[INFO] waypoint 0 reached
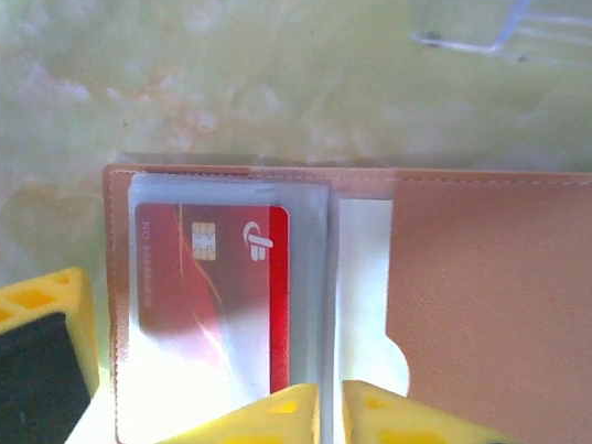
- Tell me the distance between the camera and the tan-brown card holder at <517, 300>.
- 97 millimeters
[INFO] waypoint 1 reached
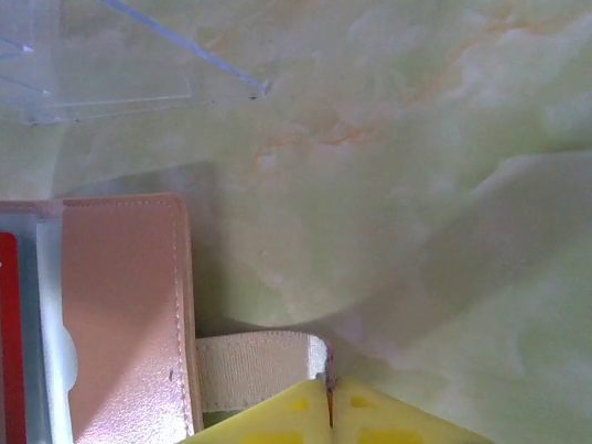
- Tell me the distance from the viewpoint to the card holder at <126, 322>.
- 116 millimeters
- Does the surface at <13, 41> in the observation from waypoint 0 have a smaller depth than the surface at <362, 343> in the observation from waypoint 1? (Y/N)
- N
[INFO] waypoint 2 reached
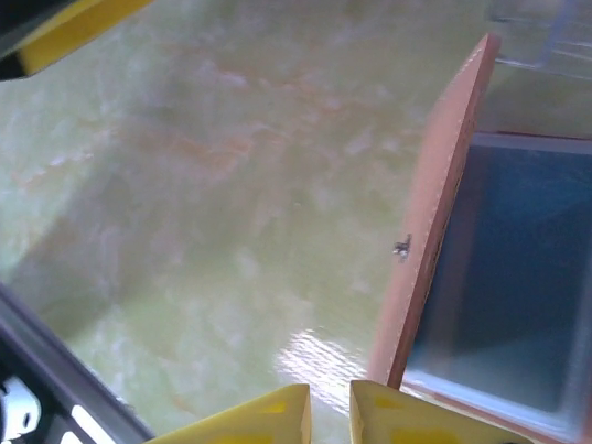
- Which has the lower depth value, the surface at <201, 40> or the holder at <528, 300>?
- the holder at <528, 300>
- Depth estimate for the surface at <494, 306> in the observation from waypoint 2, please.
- 148 millimeters
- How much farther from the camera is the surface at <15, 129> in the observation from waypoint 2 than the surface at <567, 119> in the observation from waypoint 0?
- 243 millimeters
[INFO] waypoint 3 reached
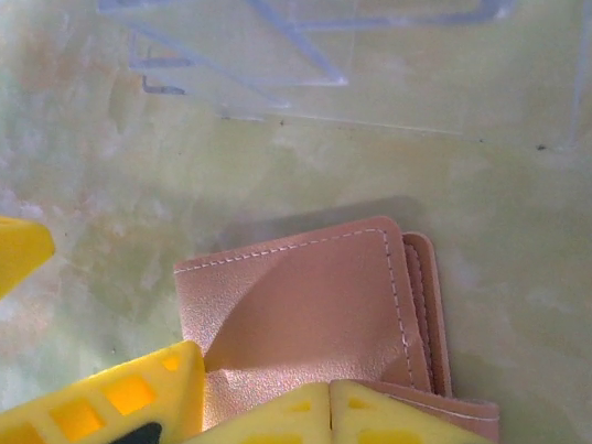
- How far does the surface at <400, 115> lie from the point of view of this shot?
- 106 millimeters
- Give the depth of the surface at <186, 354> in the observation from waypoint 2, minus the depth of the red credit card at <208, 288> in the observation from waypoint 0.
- 99 millimeters
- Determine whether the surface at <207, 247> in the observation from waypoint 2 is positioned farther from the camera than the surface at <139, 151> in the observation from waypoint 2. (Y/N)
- N
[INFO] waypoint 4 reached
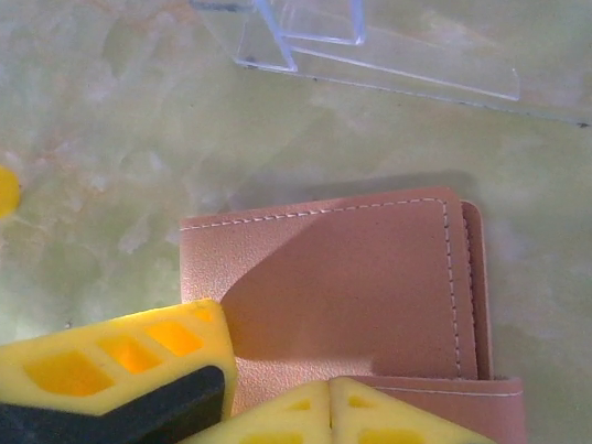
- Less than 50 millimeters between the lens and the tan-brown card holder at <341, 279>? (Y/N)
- N
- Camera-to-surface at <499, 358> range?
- 97 millimeters
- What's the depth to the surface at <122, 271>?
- 139 millimeters
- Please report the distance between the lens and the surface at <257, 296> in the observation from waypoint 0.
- 120 millimeters
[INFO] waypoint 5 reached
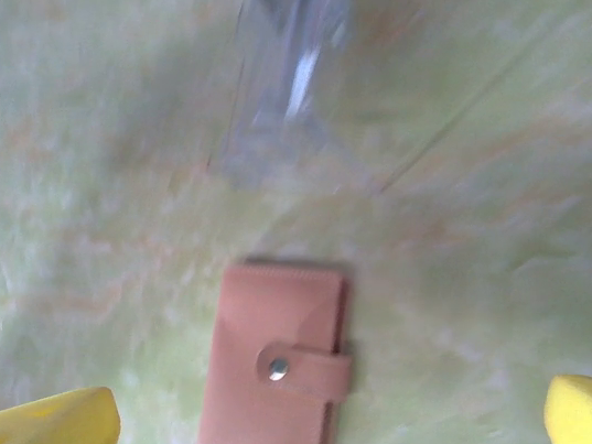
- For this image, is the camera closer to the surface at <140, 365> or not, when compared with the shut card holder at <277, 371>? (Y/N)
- N
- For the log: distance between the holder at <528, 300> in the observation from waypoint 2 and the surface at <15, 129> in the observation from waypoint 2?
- 364 millimeters
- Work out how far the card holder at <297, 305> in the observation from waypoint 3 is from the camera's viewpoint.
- 112 millimeters
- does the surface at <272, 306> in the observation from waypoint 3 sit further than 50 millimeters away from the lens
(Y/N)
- Y
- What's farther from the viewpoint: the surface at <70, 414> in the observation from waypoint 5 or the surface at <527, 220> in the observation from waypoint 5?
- the surface at <527, 220> in the observation from waypoint 5
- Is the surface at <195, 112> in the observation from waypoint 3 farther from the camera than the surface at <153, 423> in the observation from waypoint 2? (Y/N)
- N
